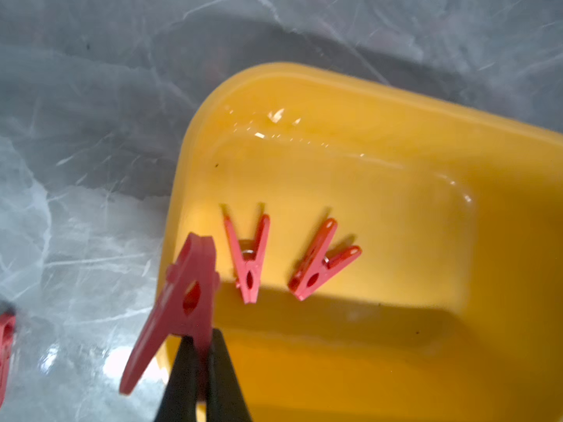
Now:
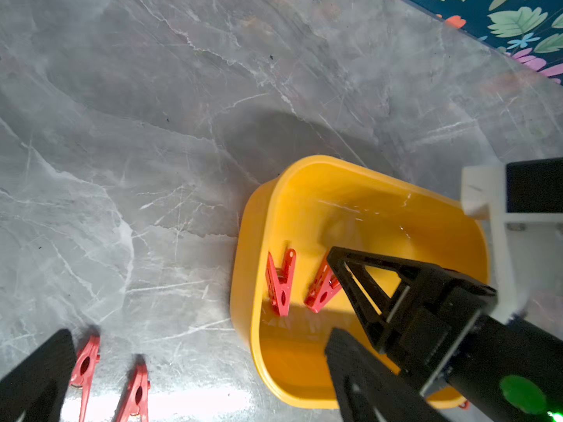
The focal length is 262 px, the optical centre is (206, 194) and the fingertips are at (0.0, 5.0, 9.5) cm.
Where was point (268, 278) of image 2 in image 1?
[230, 253]
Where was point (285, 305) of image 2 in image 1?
[253, 289]
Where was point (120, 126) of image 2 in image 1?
[25, 59]
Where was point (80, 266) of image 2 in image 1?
out of view
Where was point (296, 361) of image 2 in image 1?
[272, 361]
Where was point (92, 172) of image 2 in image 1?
out of view
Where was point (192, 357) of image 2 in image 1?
[131, 345]
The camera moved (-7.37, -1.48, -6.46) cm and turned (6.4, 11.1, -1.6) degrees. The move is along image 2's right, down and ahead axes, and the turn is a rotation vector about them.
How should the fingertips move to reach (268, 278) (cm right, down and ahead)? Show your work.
In image 1: (230, 253)
Lens distortion: small
With the camera's turn undone = (230, 253) rotated by (-6.4, -11.1, 1.6) degrees = (177, 285)
Parallax in x = 177 - 268 = -91 px
Pixels from centre = 177 - 206 = -29 px
Depth = (focal length · move right - pixels from centre · move ahead) / parallax = (262 · (-7.37) - (-29) · (-6.46)) / (-91) = (-1930.94 - 187.34) / (-91) = -2118.28 / (-91) = 23.3 cm
Right of the camera ≈ 5.5 cm
Down from the camera ≈ 7.1 cm
From the fingertips = (right, down, depth) - fingertips = (5.5, 7.1, 23.3) - (0.0, 5.0, 9.5) = (5.5, 2.1, 13.8) cm
Between the fingers? no
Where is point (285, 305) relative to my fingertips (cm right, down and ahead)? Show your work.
In image 1: (253, 289)
Lens distortion: small
With the camera's turn undone = (253, 289) rotated by (-6.4, -11.1, 1.6) degrees = (200, 323)
Parallax in x = 200 - 285 = -85 px
Pixels from centre = 200 - 206 = -6 px
Depth = (focal length · move right - pixels from centre · move ahead) / parallax = (262 · (-7.37) - (-6) · (-6.46)) / (-85) = (-1930.94 - 38.76) / (-85) = -1969.7 / (-85) = 23.2 cm
Right of the camera ≈ 7.0 cm
Down from the camera ≈ 9.3 cm
From the fingertips = (right, down, depth) - fingertips = (7.0, 9.3, 23.2) - (0.0, 5.0, 9.5) = (7.0, 4.3, 13.7) cm
Between the fingers? no
